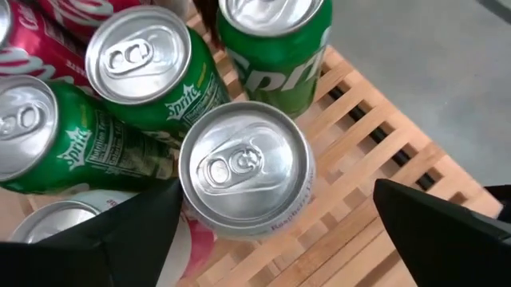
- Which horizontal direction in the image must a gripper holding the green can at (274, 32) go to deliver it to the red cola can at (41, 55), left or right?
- Left
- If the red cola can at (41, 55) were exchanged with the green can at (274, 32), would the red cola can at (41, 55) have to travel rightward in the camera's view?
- Yes
